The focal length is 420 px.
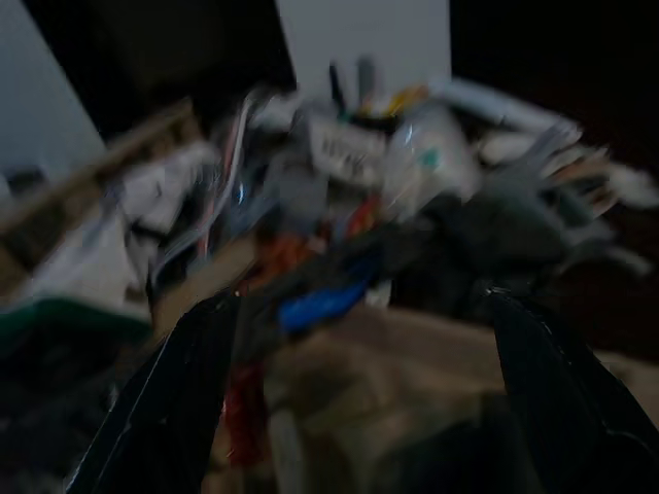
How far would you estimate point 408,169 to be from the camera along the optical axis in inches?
15.61

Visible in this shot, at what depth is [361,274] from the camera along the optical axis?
0.287 meters

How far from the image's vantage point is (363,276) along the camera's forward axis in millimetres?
287

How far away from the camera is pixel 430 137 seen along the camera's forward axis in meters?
0.404

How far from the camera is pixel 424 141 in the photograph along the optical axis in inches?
15.83

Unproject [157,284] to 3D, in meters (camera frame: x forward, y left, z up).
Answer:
(0.344, 0.141, -0.037)

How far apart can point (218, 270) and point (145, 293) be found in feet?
0.246

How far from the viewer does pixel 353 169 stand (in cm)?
40.7

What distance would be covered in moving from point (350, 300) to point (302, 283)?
1.35 inches

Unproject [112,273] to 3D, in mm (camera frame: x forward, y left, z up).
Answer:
(357, 185, -28)

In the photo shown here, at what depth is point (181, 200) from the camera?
16.84 inches

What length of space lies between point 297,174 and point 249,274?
0.098m

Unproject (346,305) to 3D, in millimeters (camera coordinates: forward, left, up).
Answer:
(278, -12, -43)

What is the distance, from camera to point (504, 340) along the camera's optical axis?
10.1cm

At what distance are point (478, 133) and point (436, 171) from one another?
0.159 m

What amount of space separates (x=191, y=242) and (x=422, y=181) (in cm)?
21.4

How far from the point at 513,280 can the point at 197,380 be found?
245 mm

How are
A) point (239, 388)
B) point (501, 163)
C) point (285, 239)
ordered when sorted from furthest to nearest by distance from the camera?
1. point (501, 163)
2. point (285, 239)
3. point (239, 388)

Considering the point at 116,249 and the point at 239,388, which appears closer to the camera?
the point at 239,388

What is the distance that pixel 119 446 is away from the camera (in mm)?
62

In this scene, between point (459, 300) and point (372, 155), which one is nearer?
point (459, 300)

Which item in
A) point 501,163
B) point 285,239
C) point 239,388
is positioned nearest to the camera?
point 239,388

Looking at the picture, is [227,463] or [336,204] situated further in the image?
[336,204]
